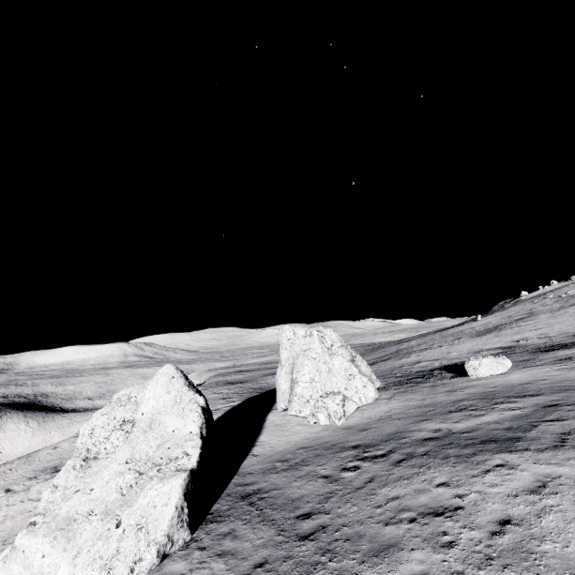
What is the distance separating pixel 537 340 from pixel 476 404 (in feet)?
65.0

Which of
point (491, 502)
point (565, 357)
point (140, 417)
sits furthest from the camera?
point (565, 357)

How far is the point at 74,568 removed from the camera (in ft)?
26.6

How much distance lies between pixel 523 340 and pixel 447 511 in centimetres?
2828

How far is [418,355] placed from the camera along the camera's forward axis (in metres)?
35.8

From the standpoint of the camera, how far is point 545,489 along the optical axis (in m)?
7.07

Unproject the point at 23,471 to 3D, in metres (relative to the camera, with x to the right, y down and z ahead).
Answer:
(-24.86, 17.54, 28.10)

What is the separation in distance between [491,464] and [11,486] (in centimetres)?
3562

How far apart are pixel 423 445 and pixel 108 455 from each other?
476 inches

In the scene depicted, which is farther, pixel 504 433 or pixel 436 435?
pixel 436 435

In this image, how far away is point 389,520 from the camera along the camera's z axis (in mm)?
7734

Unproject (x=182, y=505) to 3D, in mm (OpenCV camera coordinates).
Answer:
(-3392, 7096, 9598)

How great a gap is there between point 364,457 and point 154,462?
26.3ft

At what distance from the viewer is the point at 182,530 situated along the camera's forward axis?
30.9ft

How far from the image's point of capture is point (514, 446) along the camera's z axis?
359 inches

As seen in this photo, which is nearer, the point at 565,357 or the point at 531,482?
the point at 531,482

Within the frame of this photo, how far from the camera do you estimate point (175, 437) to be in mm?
12175

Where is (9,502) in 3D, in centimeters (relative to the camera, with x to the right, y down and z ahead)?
(-2039, 1593, 2185)

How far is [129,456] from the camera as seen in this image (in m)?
11.3

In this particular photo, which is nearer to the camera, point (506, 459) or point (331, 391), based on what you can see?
point (506, 459)

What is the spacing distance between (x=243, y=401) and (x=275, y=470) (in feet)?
62.7

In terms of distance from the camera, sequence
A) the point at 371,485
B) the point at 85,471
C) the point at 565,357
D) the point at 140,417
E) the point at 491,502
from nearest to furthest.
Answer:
1. the point at 491,502
2. the point at 371,485
3. the point at 85,471
4. the point at 140,417
5. the point at 565,357

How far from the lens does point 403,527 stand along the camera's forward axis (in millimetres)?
7306
